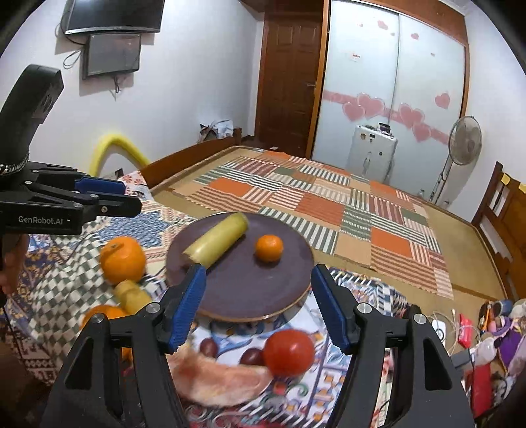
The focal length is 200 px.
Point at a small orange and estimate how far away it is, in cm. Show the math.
Position in the image: (269, 247)
Endpoints: (269, 234), (269, 263)
Size in pixels = 263 - 234 = 29 px
Actual size ≈ 3.8 cm
Depth = focal length · actual size / size in pixels = 200 · 3.8 / 29 = 26.2 cm
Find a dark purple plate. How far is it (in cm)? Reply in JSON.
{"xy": [249, 293], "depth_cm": 22.8}
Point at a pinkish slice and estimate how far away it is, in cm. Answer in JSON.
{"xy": [217, 379], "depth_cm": 12.8}
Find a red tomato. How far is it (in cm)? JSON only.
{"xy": [288, 352], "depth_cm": 14.1}
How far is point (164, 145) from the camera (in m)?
1.491
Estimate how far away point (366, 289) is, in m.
0.247
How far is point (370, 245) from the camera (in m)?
0.613
